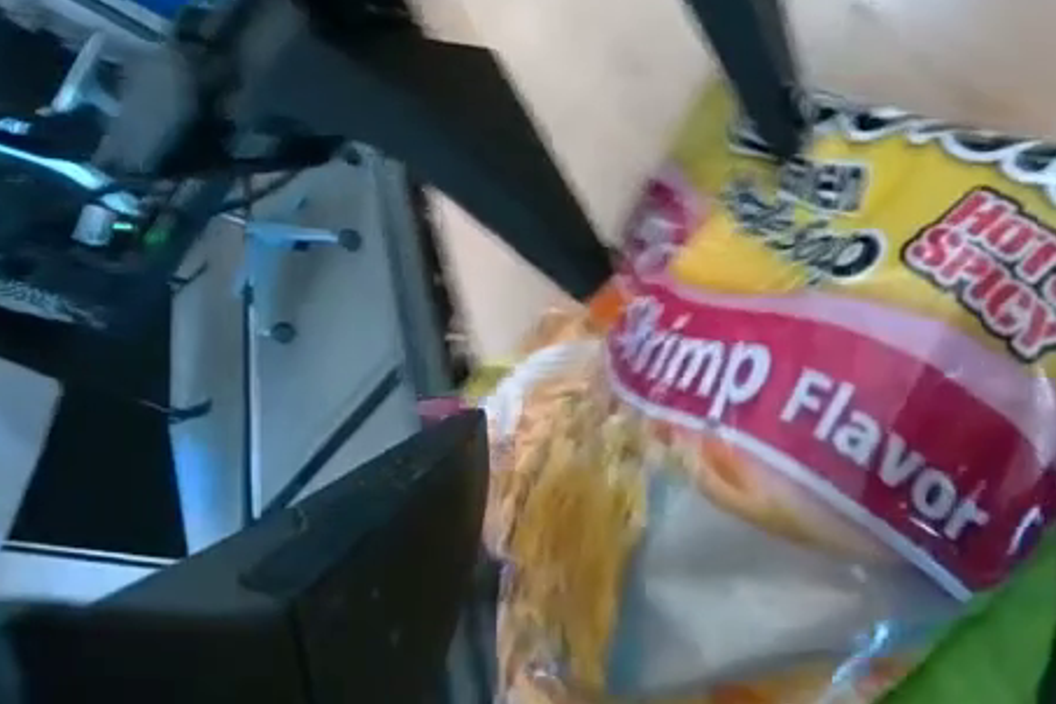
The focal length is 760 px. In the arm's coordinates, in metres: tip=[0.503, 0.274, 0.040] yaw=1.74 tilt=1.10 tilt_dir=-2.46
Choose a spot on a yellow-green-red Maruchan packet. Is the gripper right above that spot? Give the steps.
Yellow-green-red Maruchan packet: at (866, 385)
Going straight down, the gripper lands at: (716, 436)
Gap right in the image ~ 0.025 m
Gap up in the image ~ 0.000 m
Image right, in the arm's axes = (cos(yaw), sin(yaw)) = (cos(1.74), sin(1.74)) = (-0.168, 0.986)
Image up, in the arm's axes = (-sin(yaw), cos(yaw)) = (-0.986, -0.168)
Move = gap right * image right + gap up * image up = 0.025 * (-0.168, 0.986) + 0.000 * (-0.986, -0.168) = (-0.004, 0.025) m
Target = tip + move = (0.503, 0.274) + (-0.004, 0.025) = (0.499, 0.299) m
Length of the move = sqrt((-0.004)**2 + 0.025**2) = 0.025 m
Lined up (within 0.02 m)? 0.025 >= 0.02, so no
